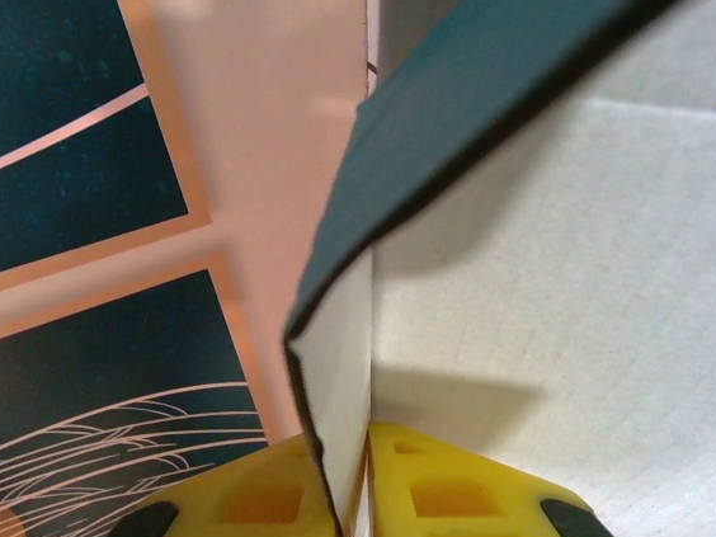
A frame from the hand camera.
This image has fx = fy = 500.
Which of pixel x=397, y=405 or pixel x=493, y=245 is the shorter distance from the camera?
pixel x=493, y=245

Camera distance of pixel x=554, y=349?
0.083 m

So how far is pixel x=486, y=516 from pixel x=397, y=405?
0.028 m

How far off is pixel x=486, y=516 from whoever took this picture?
0.068 m

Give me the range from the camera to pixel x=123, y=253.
0.273 m

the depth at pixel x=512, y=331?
0.081 m

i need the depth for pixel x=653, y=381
0.086 m

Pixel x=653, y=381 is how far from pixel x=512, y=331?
0.028 m

